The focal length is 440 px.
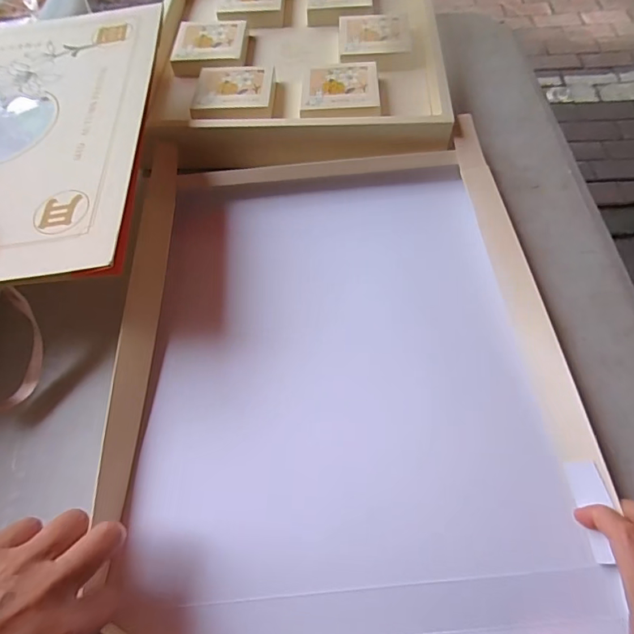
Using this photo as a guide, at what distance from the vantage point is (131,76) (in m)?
0.416

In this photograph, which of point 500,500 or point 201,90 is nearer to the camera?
point 500,500

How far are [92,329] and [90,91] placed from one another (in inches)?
8.80

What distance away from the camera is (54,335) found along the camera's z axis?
15.01 inches

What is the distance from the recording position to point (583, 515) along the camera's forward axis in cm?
29.2

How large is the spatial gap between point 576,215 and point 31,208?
19.59 inches

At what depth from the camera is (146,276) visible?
40.0cm

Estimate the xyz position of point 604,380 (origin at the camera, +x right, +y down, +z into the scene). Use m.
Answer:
(0.235, 0.052, 0.358)

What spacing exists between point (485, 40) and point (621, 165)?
4.369 ft

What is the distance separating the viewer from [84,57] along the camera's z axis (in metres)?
0.445

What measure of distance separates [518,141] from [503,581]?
1.432ft

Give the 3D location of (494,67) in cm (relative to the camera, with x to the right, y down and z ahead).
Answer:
(22.7, -32.0, 56.1)

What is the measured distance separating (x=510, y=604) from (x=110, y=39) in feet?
2.050

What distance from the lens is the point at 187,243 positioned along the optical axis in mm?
432

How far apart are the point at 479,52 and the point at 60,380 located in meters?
0.624

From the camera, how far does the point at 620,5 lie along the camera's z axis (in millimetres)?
2111

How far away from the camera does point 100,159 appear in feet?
1.189

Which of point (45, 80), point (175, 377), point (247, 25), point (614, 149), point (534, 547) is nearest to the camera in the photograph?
point (534, 547)

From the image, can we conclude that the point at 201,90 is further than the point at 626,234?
No

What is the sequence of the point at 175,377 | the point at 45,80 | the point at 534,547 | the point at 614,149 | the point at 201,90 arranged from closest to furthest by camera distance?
the point at 534,547 → the point at 175,377 → the point at 45,80 → the point at 201,90 → the point at 614,149

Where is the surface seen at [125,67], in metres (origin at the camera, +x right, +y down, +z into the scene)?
(-0.187, -0.244, 0.430)

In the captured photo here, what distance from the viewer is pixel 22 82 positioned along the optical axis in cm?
43.7
